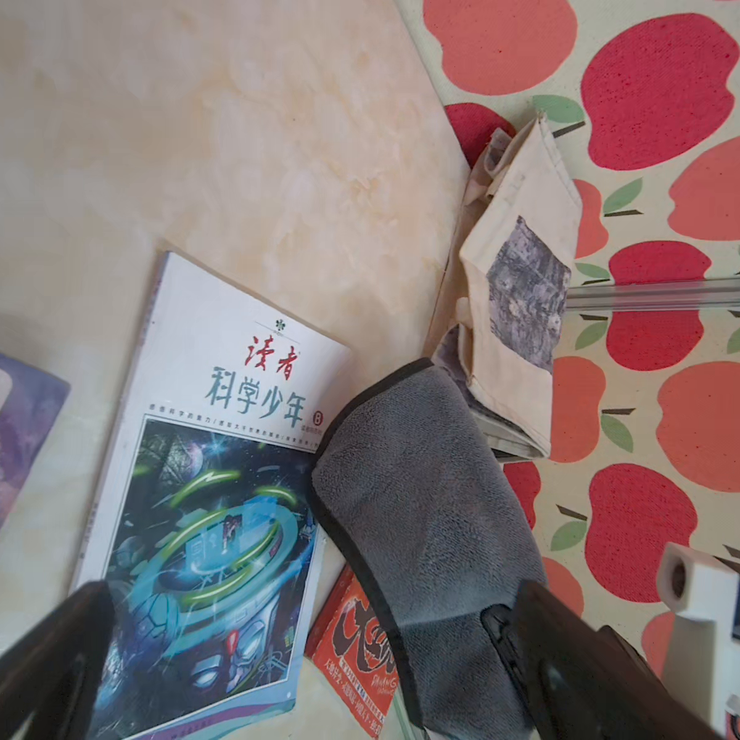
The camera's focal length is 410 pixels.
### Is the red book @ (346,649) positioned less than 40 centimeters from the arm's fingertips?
Yes

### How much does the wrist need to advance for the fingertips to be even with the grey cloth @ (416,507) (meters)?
0.126 meters

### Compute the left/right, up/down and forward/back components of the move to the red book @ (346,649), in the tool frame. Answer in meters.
Right 0.029 meters, then down 0.275 meters, then forward 0.149 meters

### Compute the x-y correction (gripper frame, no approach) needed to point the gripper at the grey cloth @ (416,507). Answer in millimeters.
Right 63 millimeters, then down 100 millimeters

